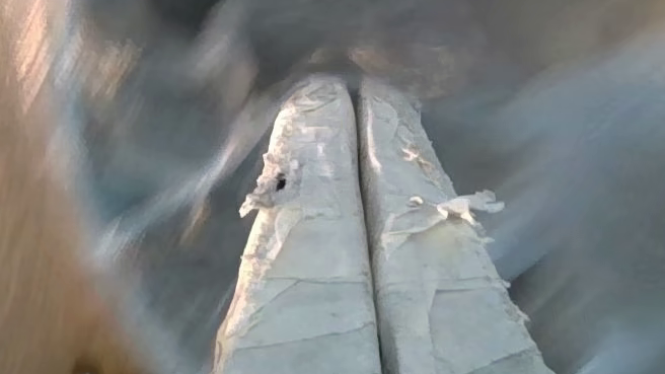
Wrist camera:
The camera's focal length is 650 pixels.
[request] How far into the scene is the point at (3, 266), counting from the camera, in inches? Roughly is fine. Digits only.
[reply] 24
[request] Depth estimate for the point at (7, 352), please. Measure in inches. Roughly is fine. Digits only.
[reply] 26
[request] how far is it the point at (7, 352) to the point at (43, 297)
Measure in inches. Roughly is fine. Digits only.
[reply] 4
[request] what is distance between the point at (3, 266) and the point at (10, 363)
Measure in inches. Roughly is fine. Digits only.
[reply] 5
